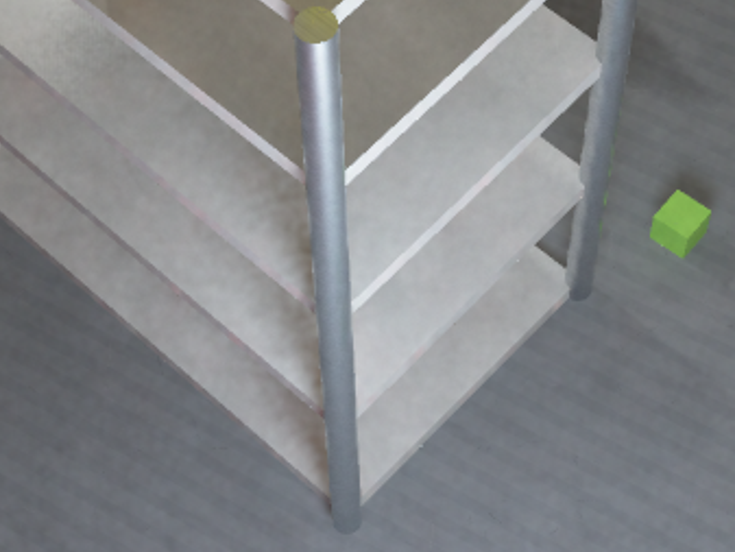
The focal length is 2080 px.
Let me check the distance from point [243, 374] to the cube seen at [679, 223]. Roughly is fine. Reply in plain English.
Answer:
Taking depth into account, point [243, 374] and the cube seen at [679, 223] are 0.4 metres apart.
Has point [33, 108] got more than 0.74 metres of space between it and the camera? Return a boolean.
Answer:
True
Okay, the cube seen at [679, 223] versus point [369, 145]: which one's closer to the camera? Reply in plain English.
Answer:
From the camera's viewpoint, the closer of the cube seen at [679, 223] and point [369, 145] is point [369, 145].
